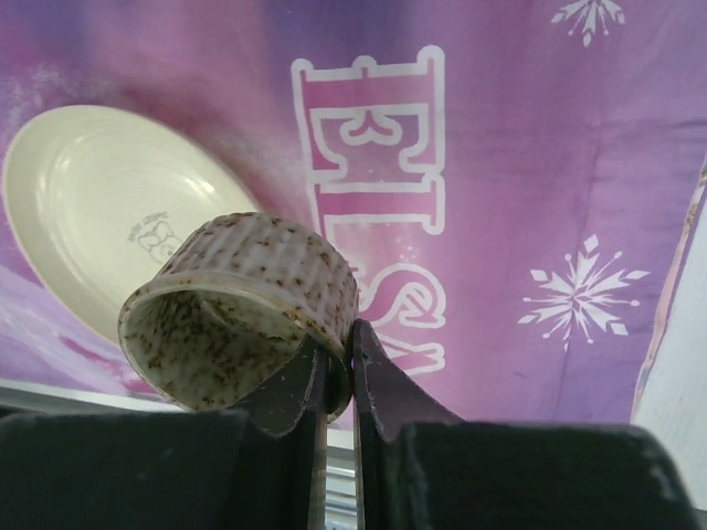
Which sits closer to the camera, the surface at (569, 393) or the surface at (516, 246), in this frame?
the surface at (516, 246)
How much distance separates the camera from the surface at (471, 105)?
about 207 millimetres
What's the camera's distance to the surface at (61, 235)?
about 305 millimetres
